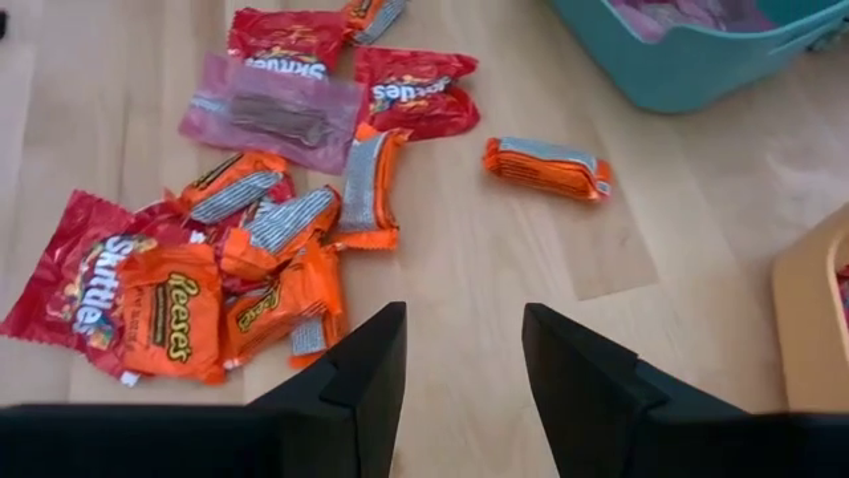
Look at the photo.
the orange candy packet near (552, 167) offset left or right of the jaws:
right 0.060 m
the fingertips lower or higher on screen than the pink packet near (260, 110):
lower
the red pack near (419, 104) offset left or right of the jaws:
left 0.016 m
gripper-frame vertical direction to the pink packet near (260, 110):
up
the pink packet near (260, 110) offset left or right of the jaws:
left 0.119 m
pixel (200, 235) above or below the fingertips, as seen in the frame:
above
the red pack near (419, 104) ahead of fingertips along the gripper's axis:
0.185 m
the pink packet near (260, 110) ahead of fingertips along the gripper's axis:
0.191 m
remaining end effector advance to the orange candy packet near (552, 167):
0.145 m
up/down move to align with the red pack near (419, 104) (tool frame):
up 0.043 m
